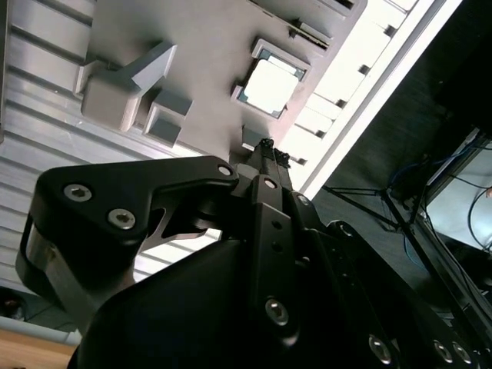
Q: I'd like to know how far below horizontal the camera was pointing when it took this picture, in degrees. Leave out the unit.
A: 56
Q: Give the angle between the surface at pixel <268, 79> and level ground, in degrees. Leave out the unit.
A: 1
